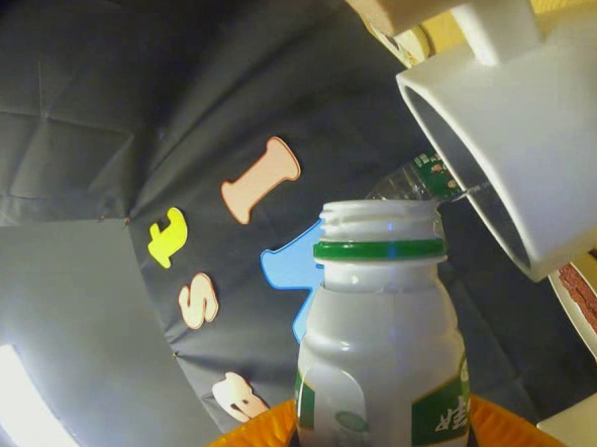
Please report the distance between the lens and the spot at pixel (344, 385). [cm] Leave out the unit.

7.5

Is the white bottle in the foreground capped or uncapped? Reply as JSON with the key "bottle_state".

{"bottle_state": "uncapped"}

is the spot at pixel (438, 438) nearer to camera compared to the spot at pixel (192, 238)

yes

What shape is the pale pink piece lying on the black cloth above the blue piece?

It is shaped like a capital letter I, with a bar at each end.

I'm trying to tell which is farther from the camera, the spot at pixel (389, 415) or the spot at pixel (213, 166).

spot at pixel (213, 166)

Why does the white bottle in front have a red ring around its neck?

The ring is green, not red.

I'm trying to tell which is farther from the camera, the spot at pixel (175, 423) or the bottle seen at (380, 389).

spot at pixel (175, 423)

